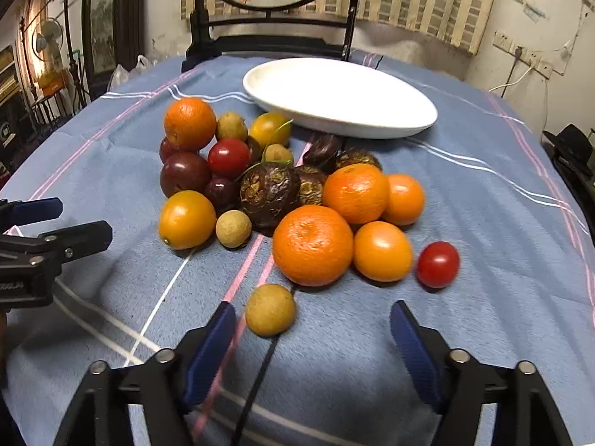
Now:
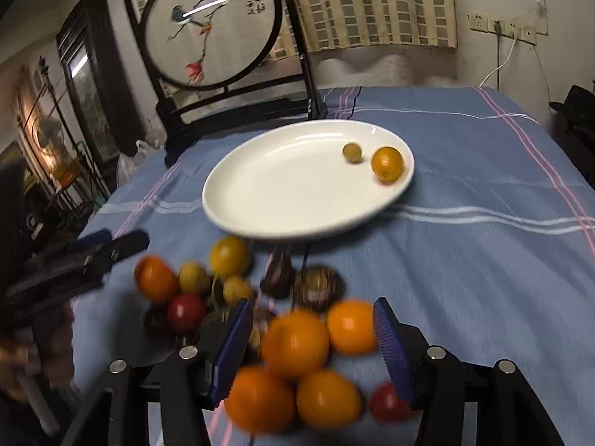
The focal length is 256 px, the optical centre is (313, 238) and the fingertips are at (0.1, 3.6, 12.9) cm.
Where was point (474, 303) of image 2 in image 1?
[480, 217]
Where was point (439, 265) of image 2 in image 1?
[452, 185]
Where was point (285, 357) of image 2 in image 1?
[349, 199]
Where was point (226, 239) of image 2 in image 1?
[270, 115]
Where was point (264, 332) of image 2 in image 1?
[324, 179]
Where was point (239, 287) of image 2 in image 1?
[282, 152]
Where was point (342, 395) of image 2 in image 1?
[401, 242]
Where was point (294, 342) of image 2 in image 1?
[360, 185]
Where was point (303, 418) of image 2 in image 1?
[358, 268]
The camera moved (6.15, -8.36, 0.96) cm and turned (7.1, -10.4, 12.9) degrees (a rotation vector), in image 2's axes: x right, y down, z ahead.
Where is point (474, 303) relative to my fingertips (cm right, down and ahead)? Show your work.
In image 1: (480, 217)
Lens distortion: too large to triangulate
Depth ≈ 16.5 cm
Right of the camera ≈ 12.4 cm
Down from the camera ≈ 5.0 cm
Offset = (right, down, depth) − fingertips = (12.4, 5.0, 16.5) − (0.1, 3.6, 12.9) = (12.3, 1.4, 3.6) cm
Would the fingertips close on that exact spot? no
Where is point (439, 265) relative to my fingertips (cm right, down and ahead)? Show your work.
In image 1: (452, 185)
Lens distortion: too large to triangulate
Depth ≈ 19.7 cm
Right of the camera ≈ 10.6 cm
Down from the camera ≈ 2.3 cm
Offset = (right, down, depth) − fingertips = (10.6, 2.3, 19.7) − (0.1, 3.6, 12.9) = (10.5, -1.3, 6.8) cm
Would the fingertips close on that exact spot? no
